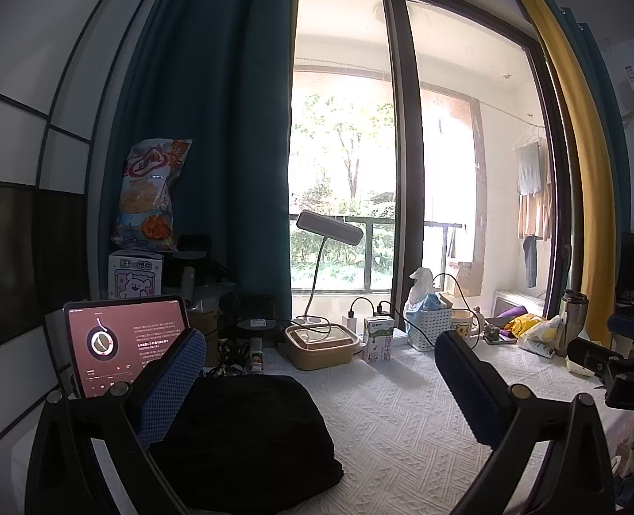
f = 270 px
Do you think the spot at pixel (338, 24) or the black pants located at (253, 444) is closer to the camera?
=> the black pants located at (253, 444)
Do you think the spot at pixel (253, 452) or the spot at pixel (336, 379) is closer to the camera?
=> the spot at pixel (253, 452)
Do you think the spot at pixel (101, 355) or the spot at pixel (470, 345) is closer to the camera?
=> the spot at pixel (101, 355)
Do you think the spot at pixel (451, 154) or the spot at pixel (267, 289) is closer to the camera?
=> the spot at pixel (267, 289)
